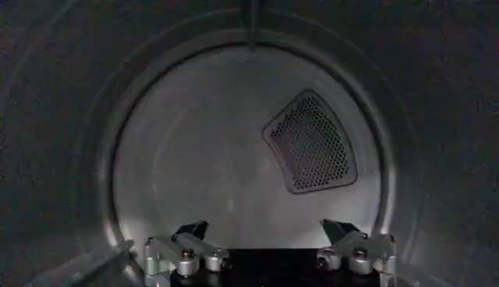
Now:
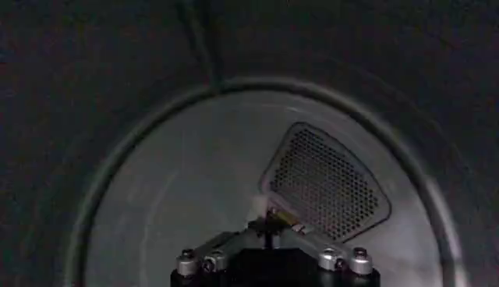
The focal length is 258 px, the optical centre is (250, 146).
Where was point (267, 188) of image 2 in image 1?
[268, 135]
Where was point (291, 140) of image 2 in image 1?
[299, 103]
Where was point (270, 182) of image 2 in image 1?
[272, 131]
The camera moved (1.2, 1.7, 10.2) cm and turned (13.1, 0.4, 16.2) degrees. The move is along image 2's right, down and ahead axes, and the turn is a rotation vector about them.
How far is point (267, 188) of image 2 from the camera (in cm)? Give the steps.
Match in image 1: (268, 135)
Lens distortion: small
Without the rotation = (268, 135) rotated by (-13.1, -0.4, -16.2) degrees = (271, 189)
Shift in x = 271 - 267 = 4 px, too small to triangulate
Depth ≈ 43.4 cm
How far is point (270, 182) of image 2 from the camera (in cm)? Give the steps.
Match in image 1: (272, 131)
Lens distortion: small
Without the rotation = (272, 131) rotated by (-13.1, -0.4, -16.2) degrees = (274, 184)
Shift in x = 274 - 270 = 4 px, too small to triangulate
Depth ≈ 43.5 cm
